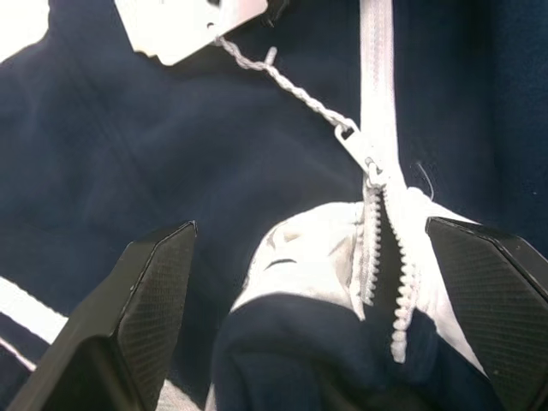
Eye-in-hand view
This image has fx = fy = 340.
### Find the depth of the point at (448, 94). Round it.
Seen from the camera, the point at (448, 94) lies at a depth of 0.14 metres.

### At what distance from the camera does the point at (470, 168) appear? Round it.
The point at (470, 168) has a depth from the camera of 0.13 metres.

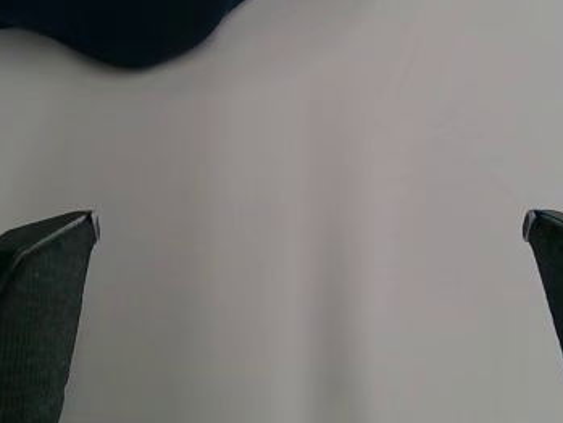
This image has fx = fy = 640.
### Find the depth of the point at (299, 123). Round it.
Seen from the camera, the point at (299, 123) lies at a depth of 0.20 metres.

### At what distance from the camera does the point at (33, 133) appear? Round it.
The point at (33, 133) has a depth from the camera of 0.19 metres.

